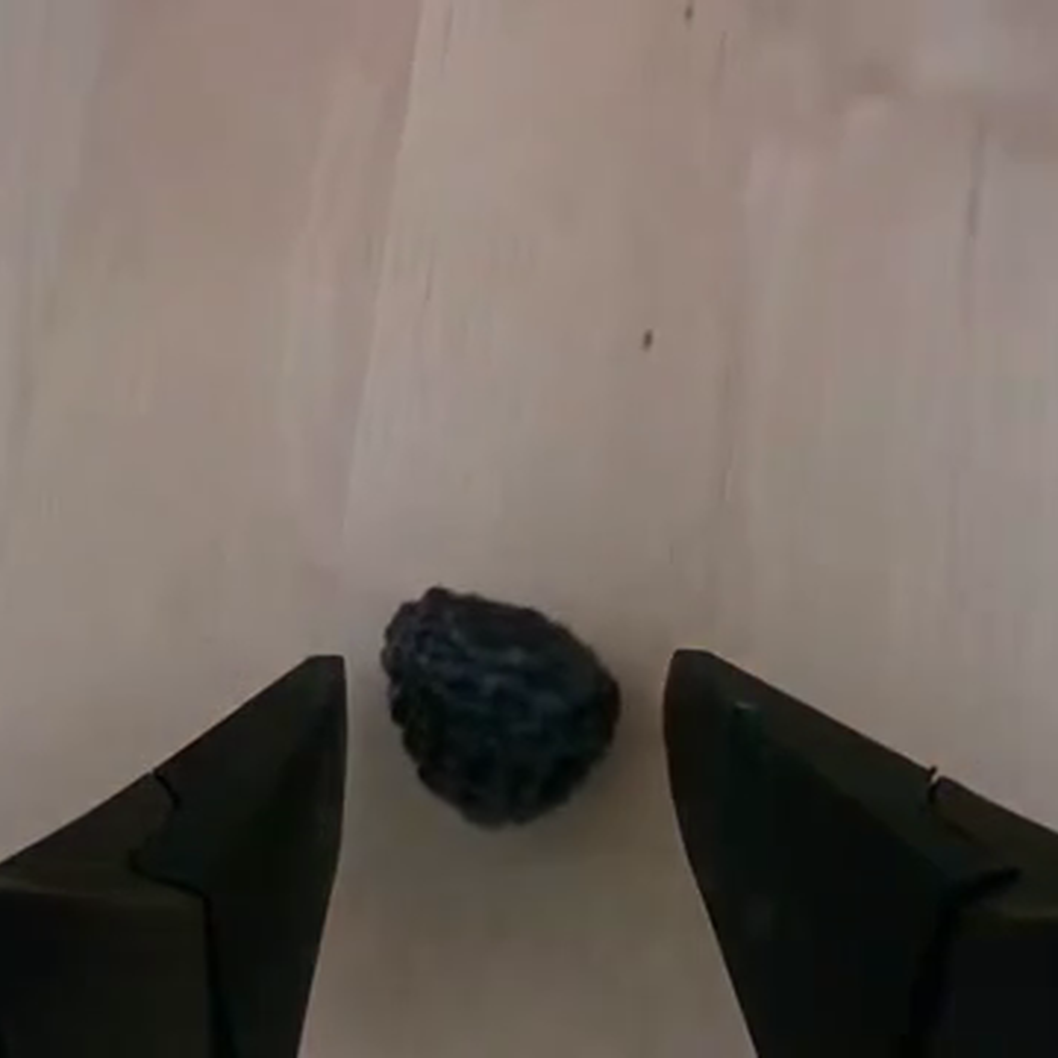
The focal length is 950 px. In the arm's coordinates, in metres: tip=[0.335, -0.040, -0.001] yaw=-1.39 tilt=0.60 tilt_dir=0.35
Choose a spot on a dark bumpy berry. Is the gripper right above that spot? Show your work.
Dark bumpy berry: at (501, 700)
Going straight down, the gripper lands at: (487, 704)
Gap right in the image: about 0.002 m
Gap up in the image: about 0.000 m
Image right, in the arm's axes = (cos(yaw), sin(yaw)) = (cos(-1.39), sin(-1.39)) = (0.180, -0.984)
Image up, in the arm's axes = (-sin(yaw), cos(yaw)) = (0.984, 0.180)
Move = gap right * image right + gap up * image up = 0.002 * (0.180, -0.984) + 0.000 * (0.984, 0.180) = (0.000, -0.002) m
Target = tip + move = (0.335, -0.040) + (0.000, -0.002) = (0.335, -0.042) m
Length of the move = sqrt(0.000^2 + (-0.002)^2) = 0.002 m
Lined up (within 0.02 m)? 0.002 < 0.02, so yes
